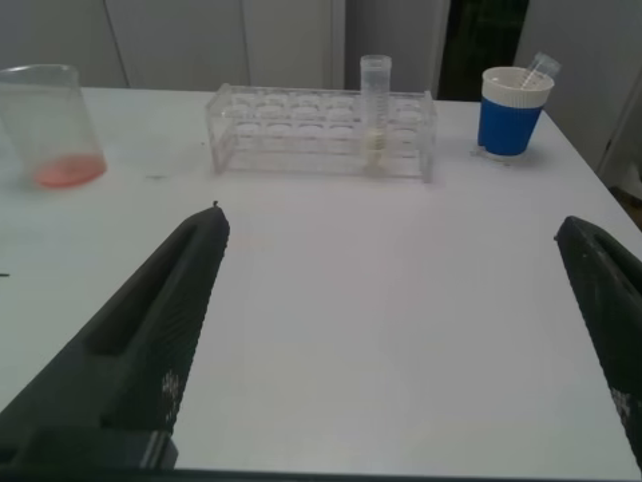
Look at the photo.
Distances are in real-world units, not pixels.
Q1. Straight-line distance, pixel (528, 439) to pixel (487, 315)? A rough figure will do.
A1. About 10 cm.

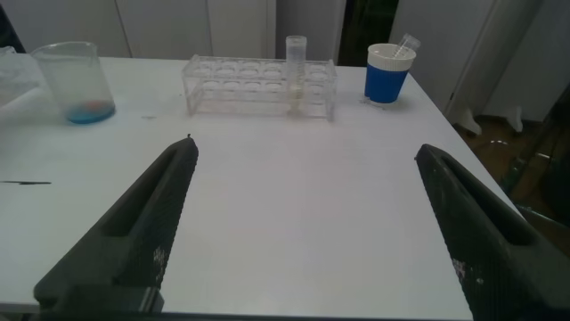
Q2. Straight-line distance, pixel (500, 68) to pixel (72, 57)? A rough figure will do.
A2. About 201 cm.

